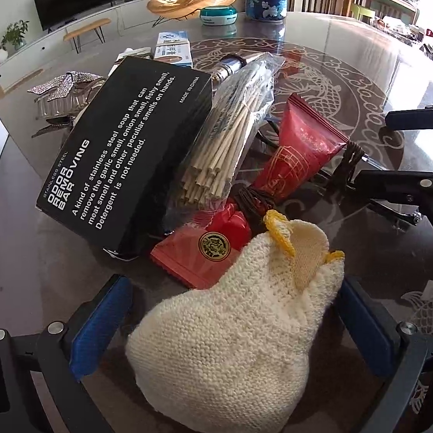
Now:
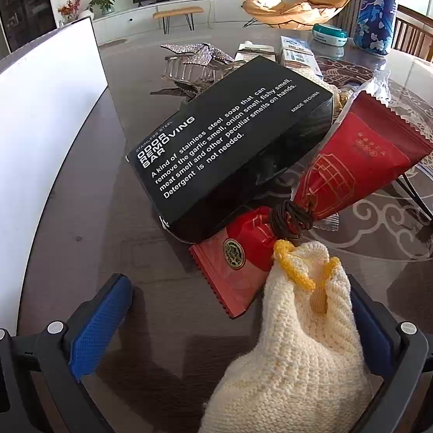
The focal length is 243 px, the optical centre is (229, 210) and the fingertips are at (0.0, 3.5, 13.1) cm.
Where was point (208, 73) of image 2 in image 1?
[72, 101]
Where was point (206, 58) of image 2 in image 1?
[66, 88]
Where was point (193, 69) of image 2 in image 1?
[58, 103]
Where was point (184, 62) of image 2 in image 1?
[48, 100]
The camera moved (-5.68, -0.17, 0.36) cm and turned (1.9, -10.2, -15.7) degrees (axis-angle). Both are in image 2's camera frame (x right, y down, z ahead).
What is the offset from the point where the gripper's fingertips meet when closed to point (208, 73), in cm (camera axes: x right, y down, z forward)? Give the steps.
Match in image 1: (72, 101)
Lens distortion: too large to triangulate
Depth ≈ 18.0 cm
Right of the camera ≈ -1.7 cm
Down from the camera ≈ -11.6 cm
Offset = (right, down, depth) - fingertips = (-1.7, -11.6, 18.0) - (0.0, 3.5, 13.1) = (-1.7, -15.1, 4.9) cm
Between the fingers? no
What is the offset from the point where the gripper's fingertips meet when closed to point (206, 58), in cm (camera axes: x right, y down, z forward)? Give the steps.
Match in image 1: (66, 88)
Lens distortion: too large to triangulate
Depth ≈ 17.4 cm
Right of the camera ≈ -1.9 cm
Down from the camera ≈ -12.8 cm
Offset = (right, down, depth) - fingertips = (-1.9, -12.8, 17.4) - (0.0, 3.5, 13.1) = (-1.9, -16.3, 4.3) cm
Between the fingers? no
